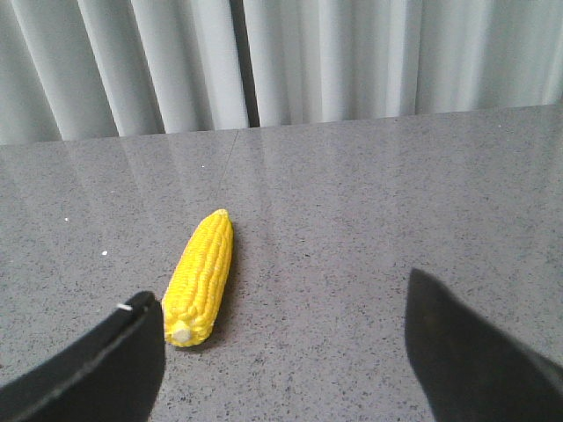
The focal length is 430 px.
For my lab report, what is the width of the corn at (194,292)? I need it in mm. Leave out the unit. 44
